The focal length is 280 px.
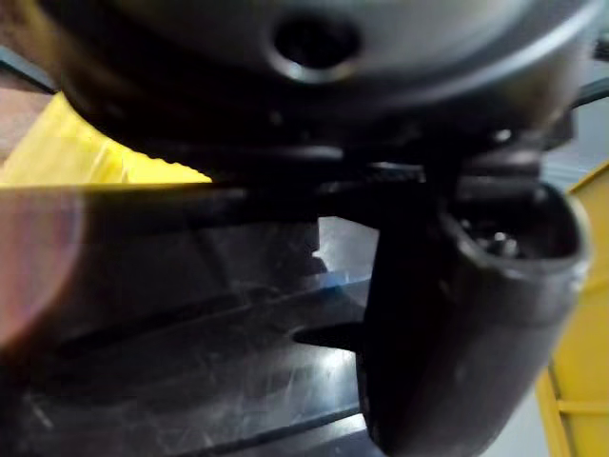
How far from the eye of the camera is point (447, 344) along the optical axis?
5.0 centimetres

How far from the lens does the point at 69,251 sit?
3.58 inches

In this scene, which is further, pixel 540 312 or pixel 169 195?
pixel 169 195

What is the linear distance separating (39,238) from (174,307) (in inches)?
1.83

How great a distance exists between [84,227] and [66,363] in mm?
45

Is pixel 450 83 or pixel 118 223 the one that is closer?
pixel 450 83

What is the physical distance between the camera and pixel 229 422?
10.2 centimetres

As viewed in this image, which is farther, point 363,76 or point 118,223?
point 118,223

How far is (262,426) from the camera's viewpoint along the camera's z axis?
0.10 m

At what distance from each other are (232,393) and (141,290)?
0.05 metres

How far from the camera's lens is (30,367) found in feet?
0.29

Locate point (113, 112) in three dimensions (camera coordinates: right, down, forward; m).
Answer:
(-0.037, -0.024, 0.052)

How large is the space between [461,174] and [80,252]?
0.363ft

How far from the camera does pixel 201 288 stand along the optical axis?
0.10 metres

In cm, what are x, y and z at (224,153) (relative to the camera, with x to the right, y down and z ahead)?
(-1.9, -1.8, 5.7)

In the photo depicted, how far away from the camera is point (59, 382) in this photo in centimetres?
9.1

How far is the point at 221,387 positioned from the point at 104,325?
0.04 meters

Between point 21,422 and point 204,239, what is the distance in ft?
0.26

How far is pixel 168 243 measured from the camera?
9.3 centimetres

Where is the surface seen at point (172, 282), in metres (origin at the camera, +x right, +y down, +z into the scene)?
(-0.049, 0.013, 0.095)

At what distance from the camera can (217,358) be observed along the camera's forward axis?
0.10 meters
